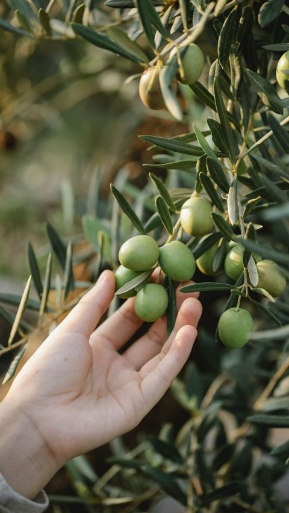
Question: how wide the olive cluster seen at column 147, row 260 is?
1. 8 cm
2. 4 cm
Answer: 2.

Question: Estimate how far from the lens the olive cluster seen at column 147, row 260 is.
1. 36 cm
2. 23 cm
3. 15 cm
Answer: 1.

Question: What length does the narrow green leaf seen at column 224, row 120 have?
1. 5 cm
2. 7 cm
Answer: 1.

Question: Quick check: how far is the narrow green leaf seen at column 224, row 120 from the unripe green olive seen at column 152, row 88?
1. 9 cm
2. 4 cm
Answer: 2.

